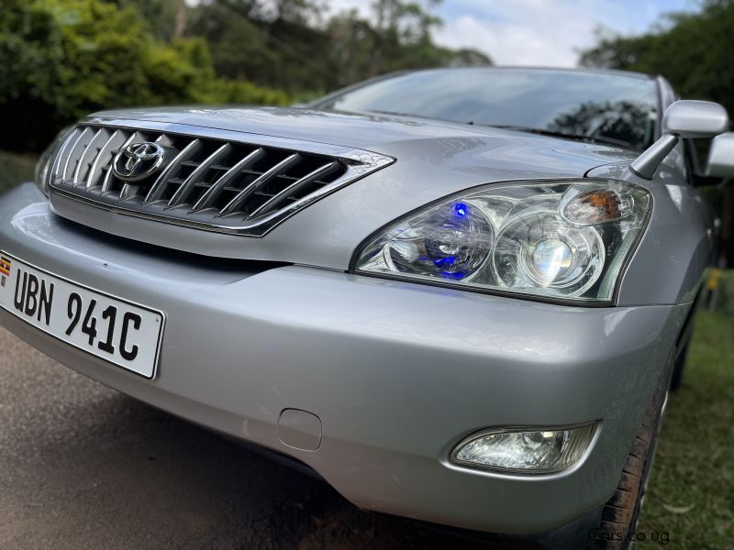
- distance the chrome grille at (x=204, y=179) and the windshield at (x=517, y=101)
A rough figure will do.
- 128 centimetres
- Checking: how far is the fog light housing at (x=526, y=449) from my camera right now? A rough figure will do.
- 177 centimetres
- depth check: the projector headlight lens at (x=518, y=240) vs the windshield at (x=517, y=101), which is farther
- the windshield
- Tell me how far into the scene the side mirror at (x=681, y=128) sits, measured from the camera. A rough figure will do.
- 208 centimetres
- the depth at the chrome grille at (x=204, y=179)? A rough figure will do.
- 203 centimetres
